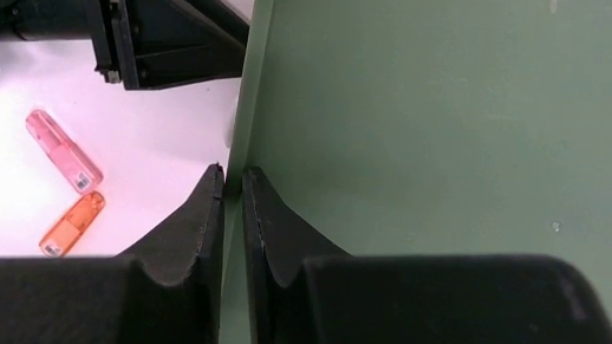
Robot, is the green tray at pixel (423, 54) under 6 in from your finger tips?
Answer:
Yes.
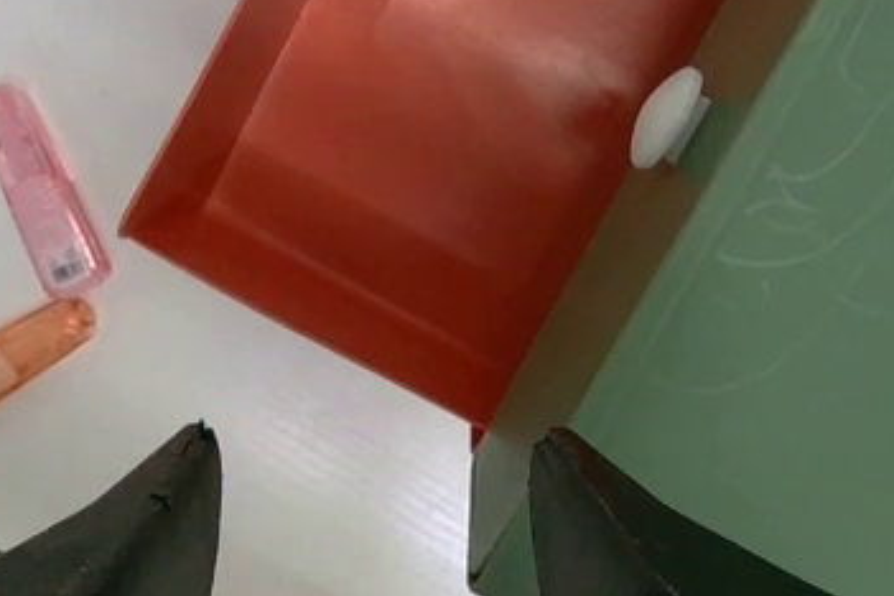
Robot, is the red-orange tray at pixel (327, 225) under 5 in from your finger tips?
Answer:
No.
